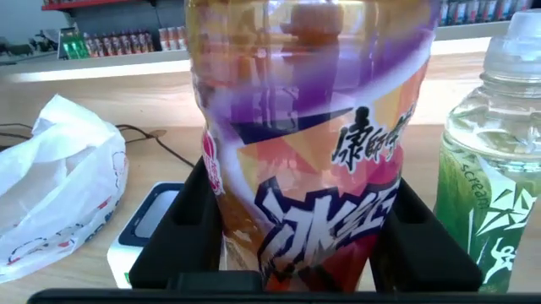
Prompt: Is the surface at column 517, row 285 at less than 100 mm from the camera?
Response: no

Prompt: distance from the surface at column 517, row 285 to the surface at column 193, row 153 (millimeters)? Number only.
Response: 485

Prompt: Estimate how far from the lens the surface at column 193, row 153 is. Report lengths in millimeters. Number only.
Response: 538

